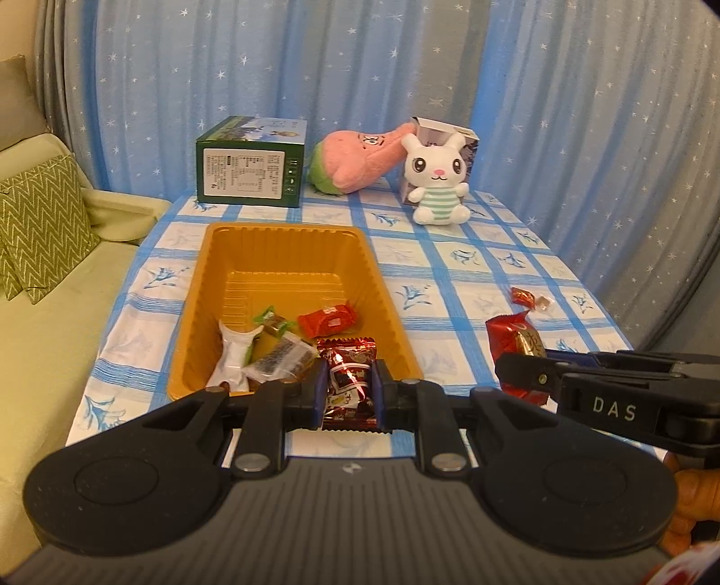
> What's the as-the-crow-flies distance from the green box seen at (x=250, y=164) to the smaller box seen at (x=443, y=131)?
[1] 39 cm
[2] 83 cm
[1]
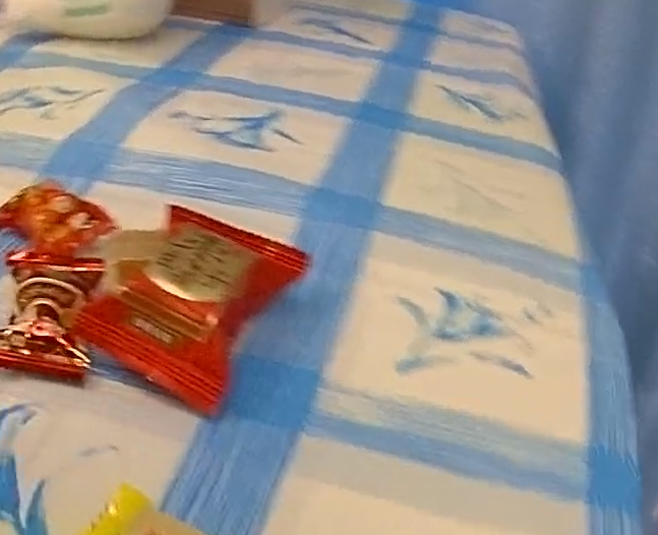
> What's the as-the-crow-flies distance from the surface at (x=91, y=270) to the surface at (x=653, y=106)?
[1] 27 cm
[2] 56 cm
[2]
